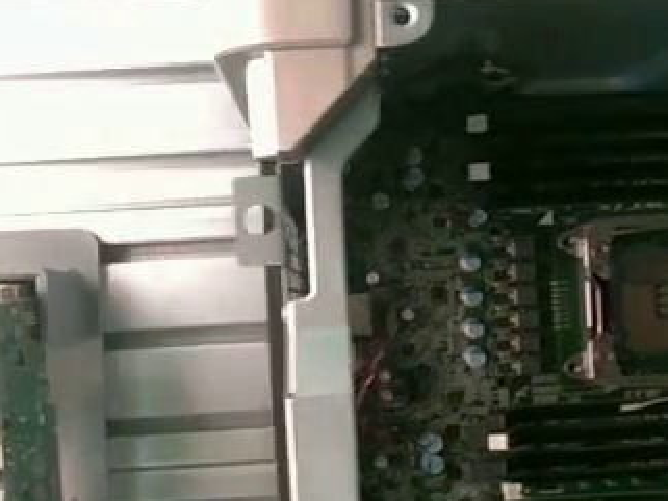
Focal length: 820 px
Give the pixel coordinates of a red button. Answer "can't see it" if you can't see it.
can't see it
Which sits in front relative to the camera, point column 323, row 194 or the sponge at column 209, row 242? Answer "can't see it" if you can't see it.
can't see it
Point to any motherboard. Answer "can't see it" if you can't see it.
column 635, row 450
